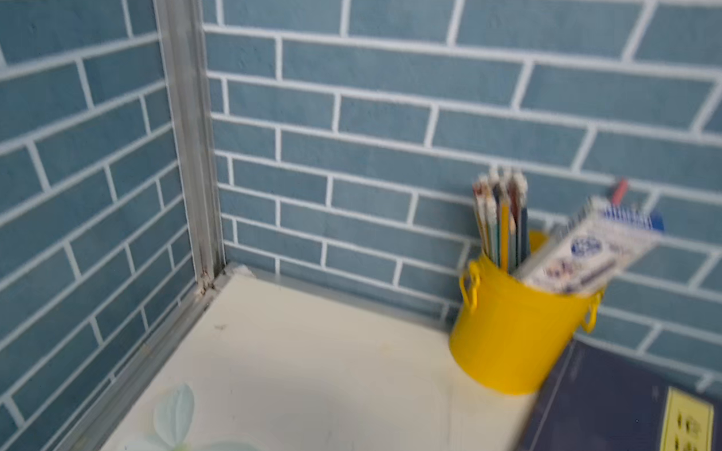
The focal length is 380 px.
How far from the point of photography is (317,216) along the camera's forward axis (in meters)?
0.470

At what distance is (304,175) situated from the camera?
44.9 centimetres

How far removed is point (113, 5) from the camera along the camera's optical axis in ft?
0.994

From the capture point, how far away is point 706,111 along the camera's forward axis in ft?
1.131

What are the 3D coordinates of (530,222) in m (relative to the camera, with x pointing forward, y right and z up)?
(0.415, 0.162, 0.001)

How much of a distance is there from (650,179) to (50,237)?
1.666ft

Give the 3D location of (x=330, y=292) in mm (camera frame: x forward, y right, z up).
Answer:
(456, -40, -75)

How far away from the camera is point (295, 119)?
41.9cm

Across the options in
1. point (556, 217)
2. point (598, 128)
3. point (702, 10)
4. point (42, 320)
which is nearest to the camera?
point (42, 320)

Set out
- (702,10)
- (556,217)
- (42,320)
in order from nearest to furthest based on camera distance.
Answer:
(42,320), (702,10), (556,217)

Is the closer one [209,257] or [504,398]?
[504,398]

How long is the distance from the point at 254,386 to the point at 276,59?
1.003 feet

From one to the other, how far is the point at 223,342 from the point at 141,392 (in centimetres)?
8.8

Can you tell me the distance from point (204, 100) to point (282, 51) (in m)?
0.107

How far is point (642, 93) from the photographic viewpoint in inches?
13.70

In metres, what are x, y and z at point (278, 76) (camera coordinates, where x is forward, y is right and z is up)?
(0.401, -0.089, 0.146)

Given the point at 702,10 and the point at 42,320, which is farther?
the point at 702,10

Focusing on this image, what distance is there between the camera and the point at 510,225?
0.343 meters

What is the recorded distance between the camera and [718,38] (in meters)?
0.323

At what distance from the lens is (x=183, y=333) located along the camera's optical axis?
0.396 m

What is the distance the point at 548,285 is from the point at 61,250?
1.347 feet

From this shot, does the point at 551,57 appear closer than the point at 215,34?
Yes

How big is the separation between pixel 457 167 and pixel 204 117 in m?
0.282
